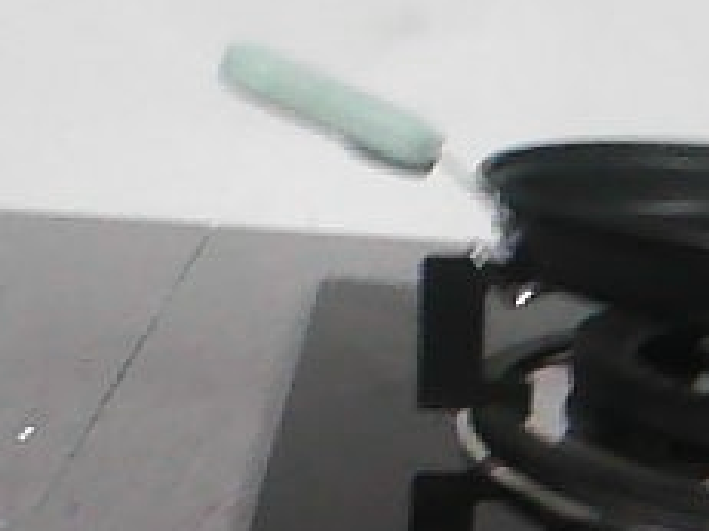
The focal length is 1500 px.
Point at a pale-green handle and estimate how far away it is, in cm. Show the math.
Location: (388, 133)
Opposite edges: (226, 52), (437, 158)
Span in pixels = sqrt((437 - 226)^2 + (158 - 52)^2) = 236 px
Real span ≈ 6.4 cm
Distance = focal length * real span / span in pixels = 1500 * 6.4 / 236 = 40.7 cm
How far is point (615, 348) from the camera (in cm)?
45.7
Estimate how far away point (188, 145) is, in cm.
72.7
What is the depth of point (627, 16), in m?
0.697
